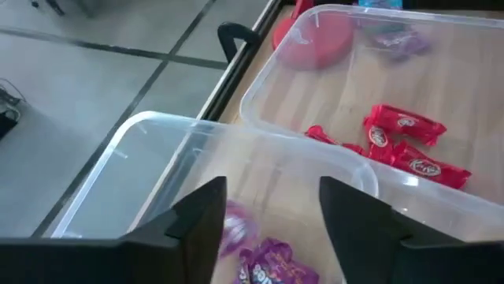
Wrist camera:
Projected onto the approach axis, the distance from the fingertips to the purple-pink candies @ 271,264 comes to 5.5 inches.
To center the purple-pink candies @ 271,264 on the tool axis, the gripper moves 0.4 inches to the right and 7.2 inches down.
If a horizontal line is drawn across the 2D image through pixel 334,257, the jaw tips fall above it.
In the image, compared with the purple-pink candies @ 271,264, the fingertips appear higher.
